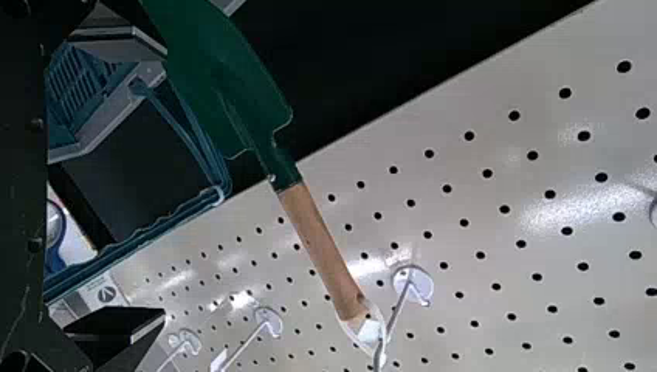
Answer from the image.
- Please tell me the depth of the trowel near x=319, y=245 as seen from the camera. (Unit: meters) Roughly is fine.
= 0.19
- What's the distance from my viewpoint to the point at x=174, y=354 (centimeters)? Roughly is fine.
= 44
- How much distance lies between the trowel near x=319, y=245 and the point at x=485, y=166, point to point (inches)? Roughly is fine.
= 5
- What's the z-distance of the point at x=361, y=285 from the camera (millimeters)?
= 300
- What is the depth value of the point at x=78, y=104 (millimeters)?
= 322
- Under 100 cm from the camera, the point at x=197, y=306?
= Yes.
